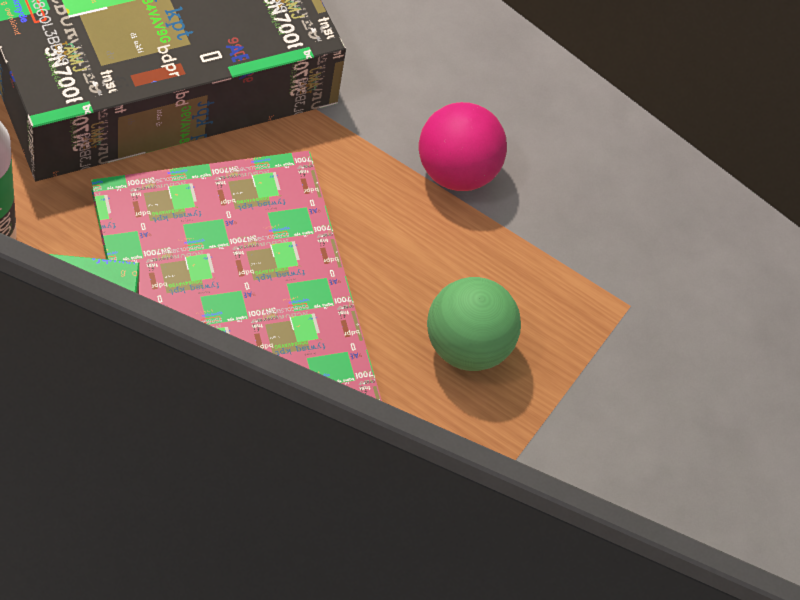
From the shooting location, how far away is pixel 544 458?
115.6 centimetres

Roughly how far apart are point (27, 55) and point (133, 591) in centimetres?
52.0

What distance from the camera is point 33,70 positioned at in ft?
3.90

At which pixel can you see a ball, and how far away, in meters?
[474, 323], 1.138 meters

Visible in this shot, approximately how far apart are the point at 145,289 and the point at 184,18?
183 mm

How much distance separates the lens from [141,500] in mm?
697

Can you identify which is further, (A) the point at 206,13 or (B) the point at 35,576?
(A) the point at 206,13

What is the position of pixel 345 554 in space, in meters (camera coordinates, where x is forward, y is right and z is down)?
(0.664, -0.019, 0.087)

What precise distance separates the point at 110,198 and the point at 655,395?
1.178ft

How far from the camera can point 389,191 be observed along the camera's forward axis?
4.089ft

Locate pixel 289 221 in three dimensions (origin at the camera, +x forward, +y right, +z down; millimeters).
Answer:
(1210, -69, -49)

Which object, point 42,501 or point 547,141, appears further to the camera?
point 547,141

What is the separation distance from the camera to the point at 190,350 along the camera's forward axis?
1.964ft

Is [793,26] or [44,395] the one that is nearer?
[44,395]

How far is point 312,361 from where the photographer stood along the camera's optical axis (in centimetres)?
115.7

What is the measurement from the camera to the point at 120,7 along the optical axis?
1225 millimetres

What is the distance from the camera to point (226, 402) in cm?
61.4

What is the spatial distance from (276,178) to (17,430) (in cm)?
55.0
